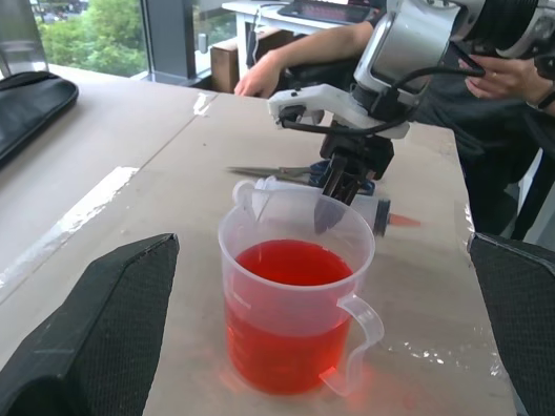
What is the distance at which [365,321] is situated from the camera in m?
0.213

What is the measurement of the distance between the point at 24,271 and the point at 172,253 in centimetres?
30.7

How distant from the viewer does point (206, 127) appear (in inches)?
23.12

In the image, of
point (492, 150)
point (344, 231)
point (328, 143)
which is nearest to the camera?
point (344, 231)

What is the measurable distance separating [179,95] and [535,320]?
66.7cm

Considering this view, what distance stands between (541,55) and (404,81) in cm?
10.9

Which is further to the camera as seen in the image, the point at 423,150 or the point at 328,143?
the point at 423,150

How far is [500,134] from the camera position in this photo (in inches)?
37.48

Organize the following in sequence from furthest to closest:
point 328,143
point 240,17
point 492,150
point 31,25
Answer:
point 240,17 → point 492,150 → point 31,25 → point 328,143

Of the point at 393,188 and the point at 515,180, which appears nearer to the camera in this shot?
the point at 393,188

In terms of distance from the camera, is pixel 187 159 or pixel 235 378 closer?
pixel 235 378

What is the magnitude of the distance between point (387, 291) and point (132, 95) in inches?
20.16

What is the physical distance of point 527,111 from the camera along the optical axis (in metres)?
0.847

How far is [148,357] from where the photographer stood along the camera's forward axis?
0.258ft

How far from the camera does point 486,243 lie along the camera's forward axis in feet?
0.313

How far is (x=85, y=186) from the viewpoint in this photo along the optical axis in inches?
17.76

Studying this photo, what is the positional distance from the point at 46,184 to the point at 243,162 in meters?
0.218

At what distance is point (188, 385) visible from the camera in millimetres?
270

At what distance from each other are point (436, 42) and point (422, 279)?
19.8cm

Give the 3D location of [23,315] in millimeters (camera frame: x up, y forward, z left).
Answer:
(-80, 306, 188)

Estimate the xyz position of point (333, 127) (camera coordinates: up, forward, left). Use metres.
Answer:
(0.062, 0.324, -0.044)

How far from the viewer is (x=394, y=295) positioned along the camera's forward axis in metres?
0.350

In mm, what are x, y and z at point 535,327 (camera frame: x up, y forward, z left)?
(-22, 73, -47)
